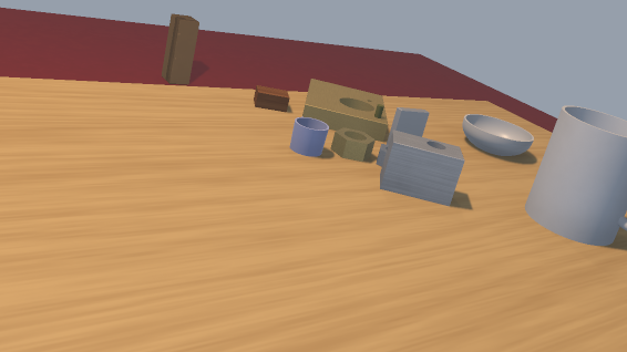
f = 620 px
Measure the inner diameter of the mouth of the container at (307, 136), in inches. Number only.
1.3
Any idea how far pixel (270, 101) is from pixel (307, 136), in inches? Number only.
5.2
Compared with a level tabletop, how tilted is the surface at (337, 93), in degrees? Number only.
2
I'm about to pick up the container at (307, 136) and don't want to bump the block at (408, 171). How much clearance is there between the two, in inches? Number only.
2.5
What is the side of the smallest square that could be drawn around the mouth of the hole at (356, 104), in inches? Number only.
1.8
